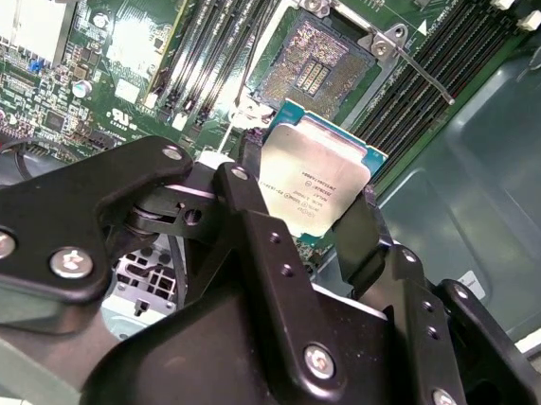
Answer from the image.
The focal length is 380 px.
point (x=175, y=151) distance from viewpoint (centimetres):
10.8
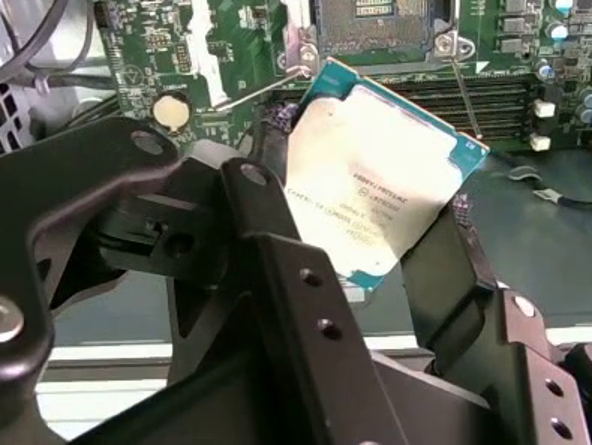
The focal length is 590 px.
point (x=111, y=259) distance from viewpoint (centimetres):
10.4
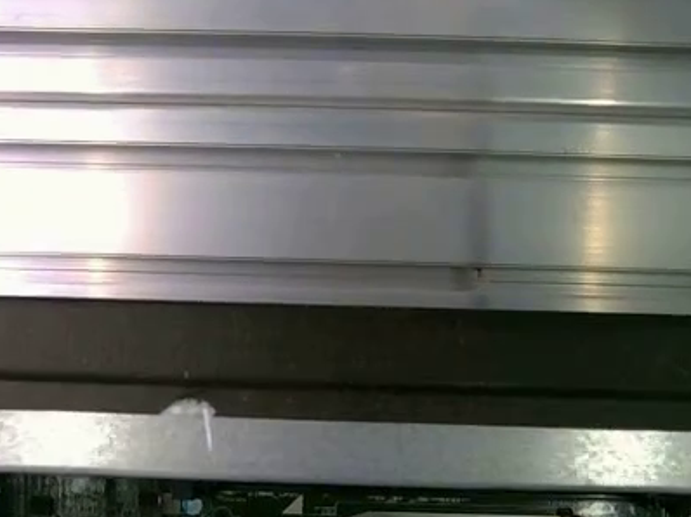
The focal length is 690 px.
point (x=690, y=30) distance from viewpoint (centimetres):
24.5
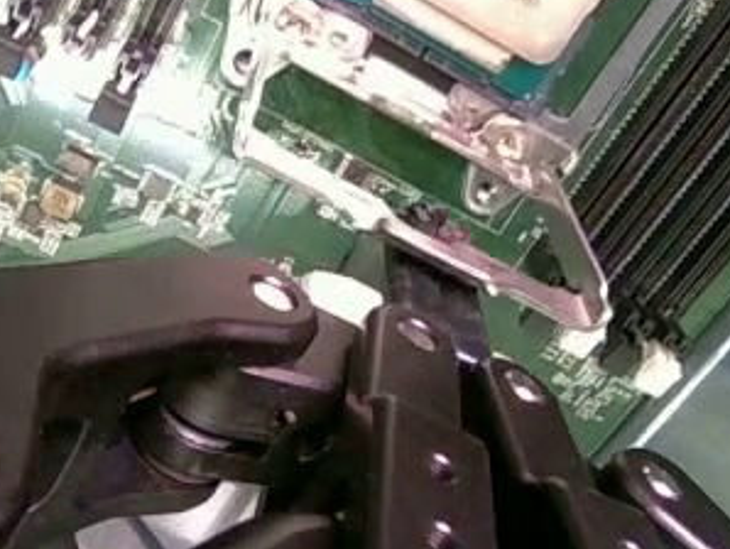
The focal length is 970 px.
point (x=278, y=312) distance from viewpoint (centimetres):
11.3
